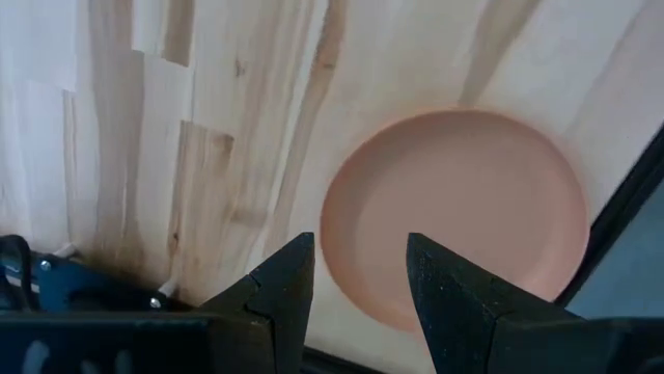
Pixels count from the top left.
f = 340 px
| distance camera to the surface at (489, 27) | 0.207 m |
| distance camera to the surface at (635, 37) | 0.198 m |
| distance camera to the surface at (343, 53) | 0.225 m |
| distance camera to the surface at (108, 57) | 0.249 m |
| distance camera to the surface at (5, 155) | 0.294 m |
